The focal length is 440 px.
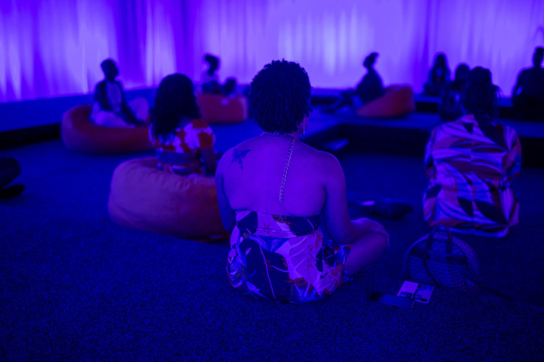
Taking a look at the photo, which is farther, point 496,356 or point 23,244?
point 23,244

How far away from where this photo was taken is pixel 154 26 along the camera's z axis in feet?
29.7

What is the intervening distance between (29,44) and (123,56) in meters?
2.14

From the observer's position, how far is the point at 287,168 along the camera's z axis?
1.40m

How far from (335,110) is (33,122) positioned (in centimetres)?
410

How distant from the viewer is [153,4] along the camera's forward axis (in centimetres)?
897

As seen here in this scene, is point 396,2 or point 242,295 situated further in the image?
point 396,2

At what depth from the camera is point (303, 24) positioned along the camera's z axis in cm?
941

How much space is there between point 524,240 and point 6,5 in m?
6.51

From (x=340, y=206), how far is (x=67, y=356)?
38.3 inches

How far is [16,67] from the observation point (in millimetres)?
6047

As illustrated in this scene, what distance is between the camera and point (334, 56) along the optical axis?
9297mm

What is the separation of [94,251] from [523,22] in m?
8.41

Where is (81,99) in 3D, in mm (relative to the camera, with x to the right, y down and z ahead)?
(-2934, -1258, 6742)

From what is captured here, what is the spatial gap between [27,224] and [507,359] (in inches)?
87.3

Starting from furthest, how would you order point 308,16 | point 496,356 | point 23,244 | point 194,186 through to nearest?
point 308,16 > point 194,186 > point 23,244 > point 496,356

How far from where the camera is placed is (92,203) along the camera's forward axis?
321cm

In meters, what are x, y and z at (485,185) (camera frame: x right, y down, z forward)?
(1.21, 0.02, 2.49)

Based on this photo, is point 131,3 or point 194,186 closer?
point 194,186

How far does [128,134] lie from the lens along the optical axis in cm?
455

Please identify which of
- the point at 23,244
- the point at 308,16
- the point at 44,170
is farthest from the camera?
the point at 308,16

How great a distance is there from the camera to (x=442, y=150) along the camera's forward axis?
2.55 m

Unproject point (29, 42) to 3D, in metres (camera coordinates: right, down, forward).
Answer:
(-3.43, -1.96, 6.18)
